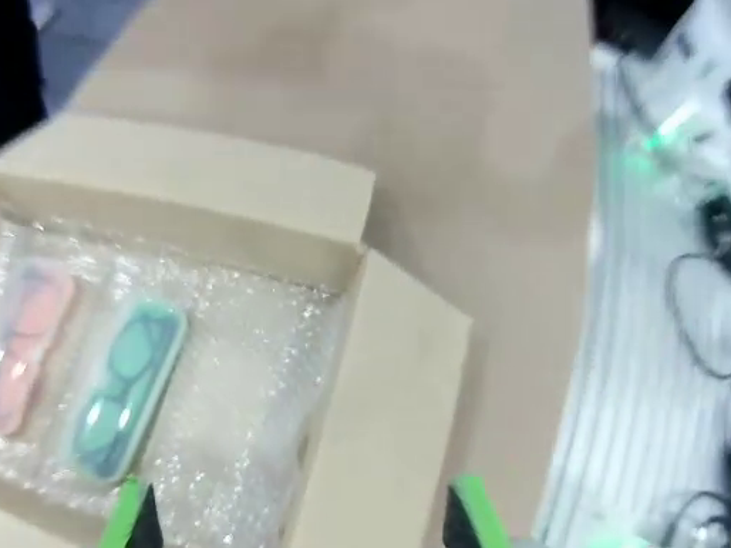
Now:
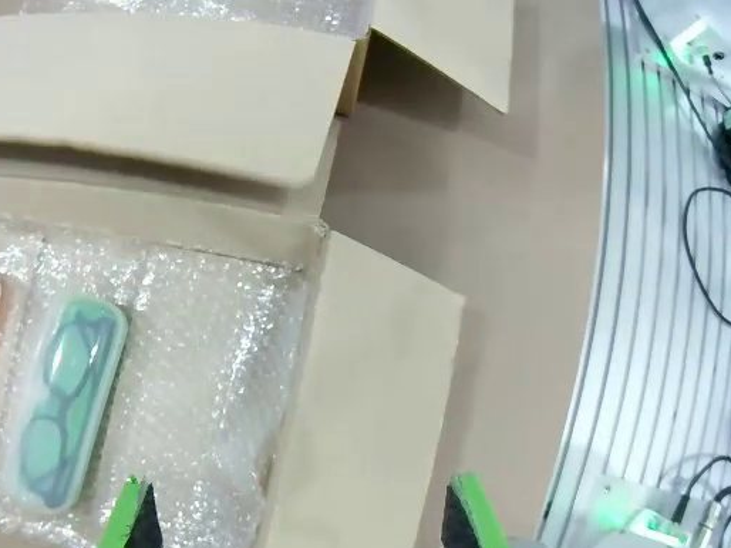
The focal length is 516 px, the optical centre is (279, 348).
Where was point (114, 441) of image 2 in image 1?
[165, 424]
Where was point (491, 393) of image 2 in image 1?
[493, 402]
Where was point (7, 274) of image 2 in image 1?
[82, 275]
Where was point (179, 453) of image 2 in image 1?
[223, 437]
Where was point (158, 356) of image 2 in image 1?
[212, 354]
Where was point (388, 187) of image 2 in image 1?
[411, 231]
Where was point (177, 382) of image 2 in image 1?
[226, 376]
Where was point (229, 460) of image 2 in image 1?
[267, 446]
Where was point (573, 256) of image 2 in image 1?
[564, 294]
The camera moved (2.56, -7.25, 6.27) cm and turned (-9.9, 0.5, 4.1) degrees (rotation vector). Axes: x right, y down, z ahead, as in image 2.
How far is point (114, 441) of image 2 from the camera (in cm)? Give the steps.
Match in image 1: (165, 424)
Lens distortion: too large to triangulate
Estimated depth ≈ 36.9 cm
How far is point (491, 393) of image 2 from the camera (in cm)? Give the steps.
Match in image 1: (493, 402)
Lens distortion: too large to triangulate
Estimated depth ≈ 36.2 cm
